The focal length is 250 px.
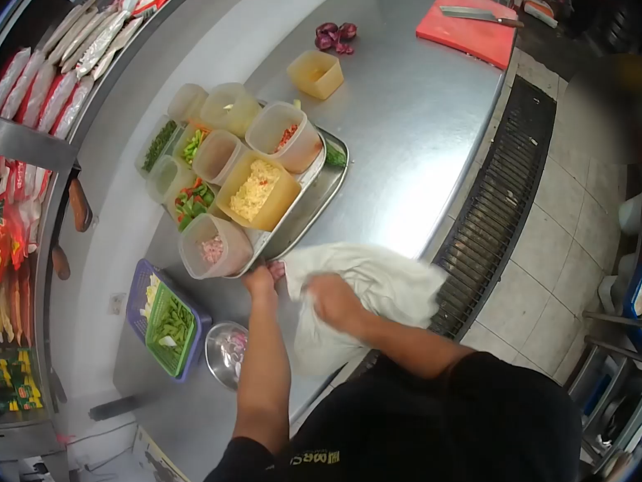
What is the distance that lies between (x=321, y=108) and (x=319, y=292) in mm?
472

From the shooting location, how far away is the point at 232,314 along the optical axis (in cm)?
63.1

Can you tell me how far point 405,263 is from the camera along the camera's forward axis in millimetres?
512

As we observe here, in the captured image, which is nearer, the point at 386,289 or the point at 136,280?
the point at 386,289

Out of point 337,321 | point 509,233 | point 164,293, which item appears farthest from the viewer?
point 509,233

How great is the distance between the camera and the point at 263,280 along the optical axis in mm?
505

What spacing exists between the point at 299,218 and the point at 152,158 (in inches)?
17.09

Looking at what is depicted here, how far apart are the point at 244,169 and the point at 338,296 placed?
0.993 ft

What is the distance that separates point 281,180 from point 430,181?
1.072 ft

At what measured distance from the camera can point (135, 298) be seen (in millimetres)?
671

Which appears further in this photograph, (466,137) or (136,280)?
(136,280)

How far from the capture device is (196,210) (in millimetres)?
465

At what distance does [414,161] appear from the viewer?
20.94 inches

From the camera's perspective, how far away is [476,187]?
1.242m

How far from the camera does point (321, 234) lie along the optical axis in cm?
58.0

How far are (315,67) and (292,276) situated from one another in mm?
538

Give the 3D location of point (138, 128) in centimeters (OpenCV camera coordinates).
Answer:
(-51.0, -32.1, 52.5)

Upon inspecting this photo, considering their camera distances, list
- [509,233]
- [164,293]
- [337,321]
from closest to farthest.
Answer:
[337,321] < [164,293] < [509,233]

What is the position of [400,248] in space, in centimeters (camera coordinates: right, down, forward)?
(17.2, 1.6, 53.0)

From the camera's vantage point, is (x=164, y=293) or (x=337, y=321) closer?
(x=337, y=321)

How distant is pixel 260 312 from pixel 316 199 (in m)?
0.285

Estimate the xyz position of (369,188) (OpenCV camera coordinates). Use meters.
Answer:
(0.111, -0.120, 0.560)

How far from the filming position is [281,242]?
1.927 feet
